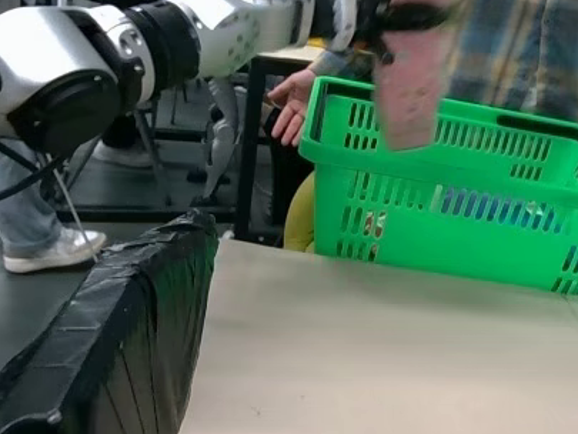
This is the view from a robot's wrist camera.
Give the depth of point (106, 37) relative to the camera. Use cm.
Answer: 34.3
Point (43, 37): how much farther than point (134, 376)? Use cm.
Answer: 25.5
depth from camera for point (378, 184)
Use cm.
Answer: 55.8
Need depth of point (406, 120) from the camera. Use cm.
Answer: 46.9
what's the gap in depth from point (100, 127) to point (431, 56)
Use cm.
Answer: 7.4
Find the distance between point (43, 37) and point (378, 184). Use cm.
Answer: 33.5
